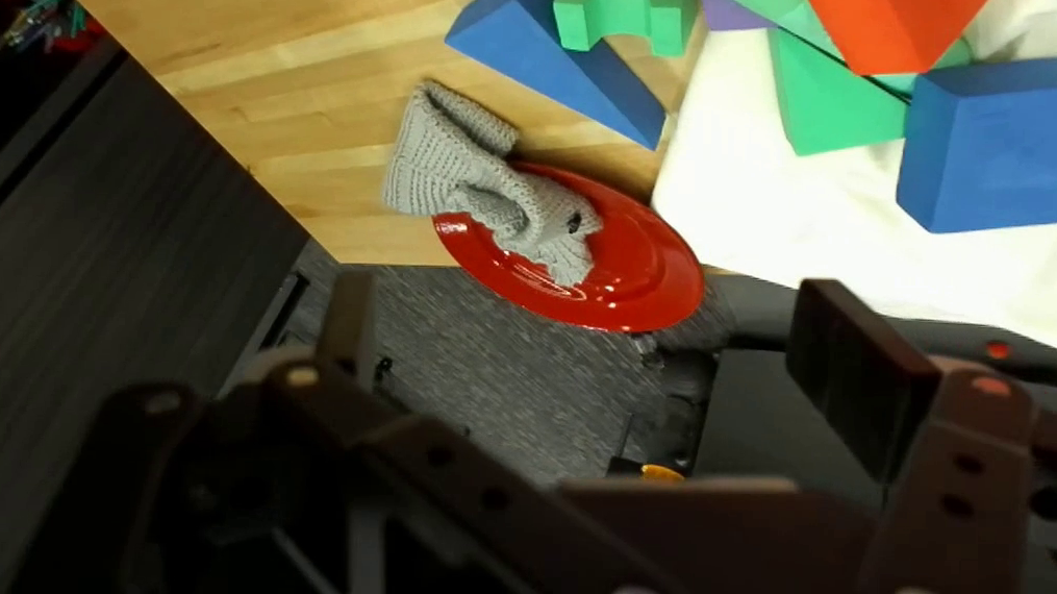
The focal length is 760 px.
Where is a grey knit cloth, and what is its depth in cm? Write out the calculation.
Position in the image: (445, 155)
Edges: (396, 138), (598, 230)
Size in pixels = √((598 − 396)² + (230 − 138)²) = 222 px
Actual size ≈ 19.4 cm
Depth = focal length × actual size ÷ size in pixels = 760 × 19.4 ÷ 222 = 66.4 cm
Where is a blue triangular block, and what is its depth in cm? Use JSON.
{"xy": [554, 68], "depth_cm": 51.0}
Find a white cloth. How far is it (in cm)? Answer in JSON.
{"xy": [769, 228], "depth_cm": 54.3}
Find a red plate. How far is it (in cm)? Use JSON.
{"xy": [652, 272], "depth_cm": 72.2}
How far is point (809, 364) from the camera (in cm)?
15.3
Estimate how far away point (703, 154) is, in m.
0.542
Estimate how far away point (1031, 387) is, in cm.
225.7
